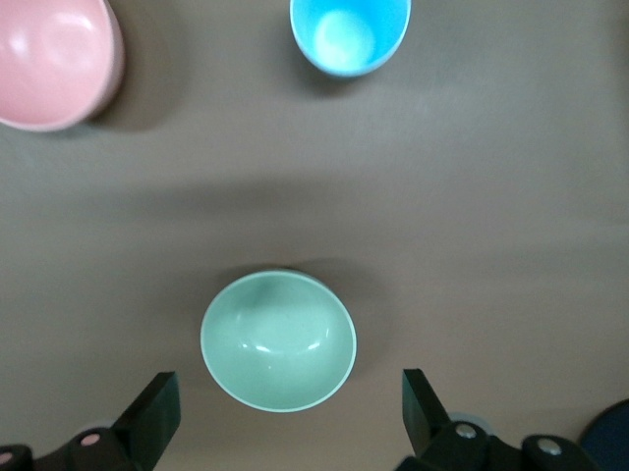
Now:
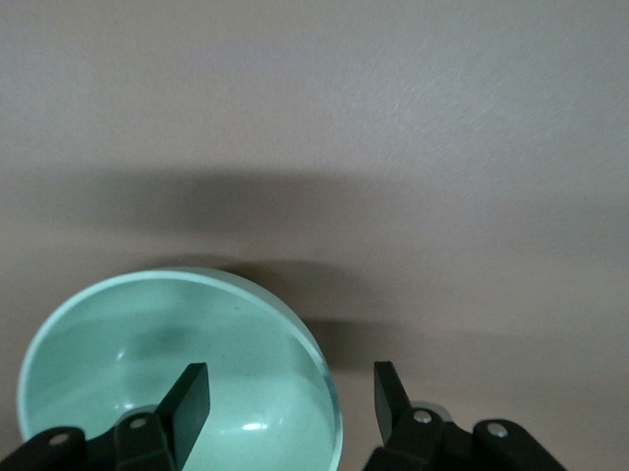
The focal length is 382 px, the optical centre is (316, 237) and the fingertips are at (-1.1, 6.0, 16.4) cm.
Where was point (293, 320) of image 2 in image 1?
[329, 287]
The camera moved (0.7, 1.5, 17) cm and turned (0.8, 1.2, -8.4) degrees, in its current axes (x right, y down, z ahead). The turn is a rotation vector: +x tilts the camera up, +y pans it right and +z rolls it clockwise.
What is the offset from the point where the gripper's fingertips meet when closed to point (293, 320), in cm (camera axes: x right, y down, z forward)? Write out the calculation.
Match in image 1: (329, 287)
Lens distortion: small, but the parallax is too slight for a reliable depth
Depth: about 15.4 cm
Right of the camera = (x - centre x) * depth / focal length = (293 - 316) * 15.4 / 382 = -0.9 cm
Down from the camera = (y - centre y) * depth / focal length = (320 - 237) * 15.4 / 382 = 3.3 cm
Offset = (right, down, depth) - fingertips = (-0.9, 3.3, 15.4) - (-1.1, 6.0, 16.4) = (0.2, -2.7, -1.0) cm
Between the fingers? no
